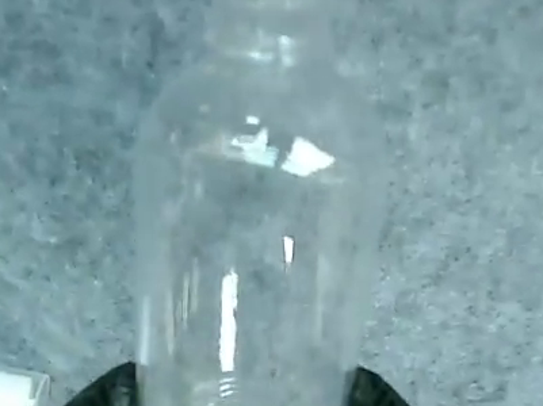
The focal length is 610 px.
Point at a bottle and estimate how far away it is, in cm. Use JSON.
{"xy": [259, 154], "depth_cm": 13.5}
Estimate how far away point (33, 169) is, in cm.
15.4
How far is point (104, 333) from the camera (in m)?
0.17
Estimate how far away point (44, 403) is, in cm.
17.3
